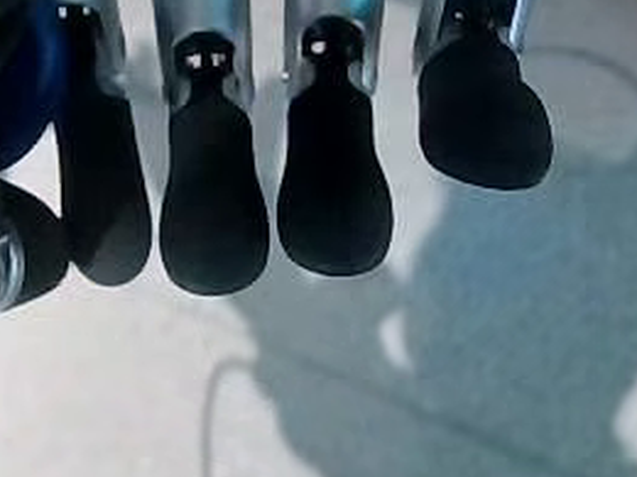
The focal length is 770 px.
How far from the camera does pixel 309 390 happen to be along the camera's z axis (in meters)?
0.453

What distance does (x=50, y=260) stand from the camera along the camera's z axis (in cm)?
11.8

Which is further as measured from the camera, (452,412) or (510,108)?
(452,412)

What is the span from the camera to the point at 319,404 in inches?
17.81

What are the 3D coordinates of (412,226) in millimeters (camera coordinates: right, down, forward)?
(51, -7, 435)

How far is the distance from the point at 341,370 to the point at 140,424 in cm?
13.3

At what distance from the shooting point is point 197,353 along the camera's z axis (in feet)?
1.537

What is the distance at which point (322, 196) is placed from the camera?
117mm

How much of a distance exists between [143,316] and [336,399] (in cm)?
13.0

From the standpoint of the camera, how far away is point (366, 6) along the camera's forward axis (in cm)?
13.3

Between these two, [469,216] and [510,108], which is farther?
[469,216]

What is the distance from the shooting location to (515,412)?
42.9 centimetres

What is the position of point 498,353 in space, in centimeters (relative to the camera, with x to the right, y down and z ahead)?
(9.5, 6.1, 43.0)

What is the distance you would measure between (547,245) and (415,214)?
2.73 inches

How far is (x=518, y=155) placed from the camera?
0.114 meters

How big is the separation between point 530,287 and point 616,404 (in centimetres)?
7.2
